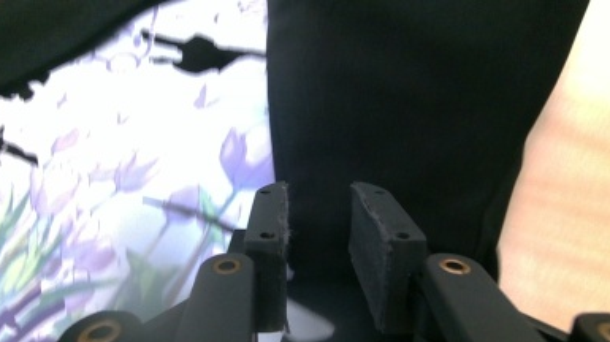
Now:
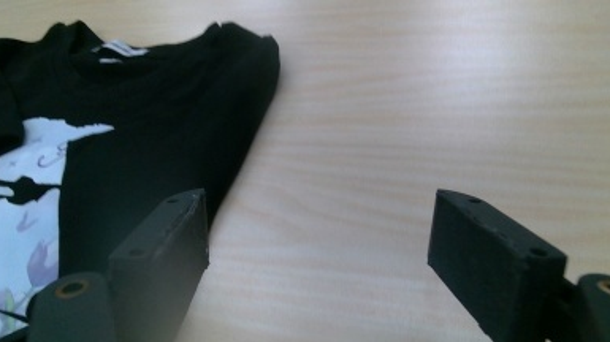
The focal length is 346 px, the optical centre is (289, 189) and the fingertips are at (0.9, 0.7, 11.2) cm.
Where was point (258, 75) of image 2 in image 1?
out of view
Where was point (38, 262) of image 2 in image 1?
[235, 155]
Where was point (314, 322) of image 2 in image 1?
out of view
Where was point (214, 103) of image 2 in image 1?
out of view
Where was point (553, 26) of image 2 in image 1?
out of view
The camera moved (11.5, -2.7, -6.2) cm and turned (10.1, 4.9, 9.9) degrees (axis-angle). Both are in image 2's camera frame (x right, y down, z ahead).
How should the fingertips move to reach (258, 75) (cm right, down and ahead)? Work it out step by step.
Match in image 1: out of view, so can't triangulate
Depth by eye ≈ 24.0 cm
Right of the camera = (x - centre x) × depth / focal length = (258 - 289) × 24.0 / 346 = -2.2 cm
Down from the camera = (y - centre y) × depth / focal length = (75 - 189) × 24.0 / 346 = -7.9 cm
Offset = (right, down, depth) - fingertips = (-2.2, -7.9, 24.0) - (0.9, 0.7, 11.2) = (-3.1, -8.6, 12.8) cm
Between the fingers? no
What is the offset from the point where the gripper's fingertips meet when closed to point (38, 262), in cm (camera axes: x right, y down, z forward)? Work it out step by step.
Match in image 1: (235, 155)
Lens distortion: small
Without the rotation = (235, 155) rotated by (-10.1, -4.9, -9.9) degrees = (204, 228)
Parallax in x = 204 - 38 = 166 px
Pixels from centre = 204 - 289 = -85 px
Depth = (focal length × move right - pixels from centre × move ahead) / parallax = (346 × 11.5 - (-85) × (-6.2)) / 166 = (3979 - 527) / 166 = 3452 / 166 = 20.8 cm
Right of the camera ≈ -15.3 cm
Down from the camera ≈ 4.4 cm
Offset = (right, down, depth) - fingertips = (-15.3, 4.4, 20.8) - (0.9, 0.7, 11.2) = (-16.2, 3.7, 9.6) cm
Between the fingers? no
